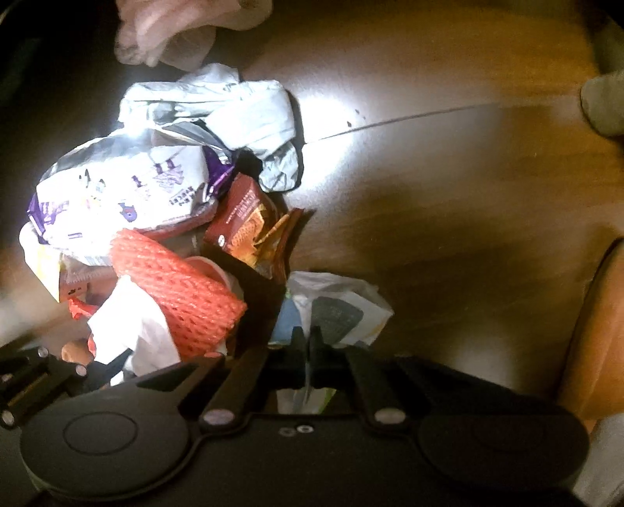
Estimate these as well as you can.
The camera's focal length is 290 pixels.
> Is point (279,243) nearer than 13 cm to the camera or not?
No
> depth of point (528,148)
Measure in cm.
15.2 cm
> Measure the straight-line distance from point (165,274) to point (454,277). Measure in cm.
18.8 cm
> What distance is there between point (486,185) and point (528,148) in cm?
4.9 cm
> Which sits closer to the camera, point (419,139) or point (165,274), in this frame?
Point (165,274)
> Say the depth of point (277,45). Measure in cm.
17.1 cm
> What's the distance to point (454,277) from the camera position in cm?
18.8 cm
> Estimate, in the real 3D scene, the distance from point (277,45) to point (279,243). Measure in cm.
15.3 cm
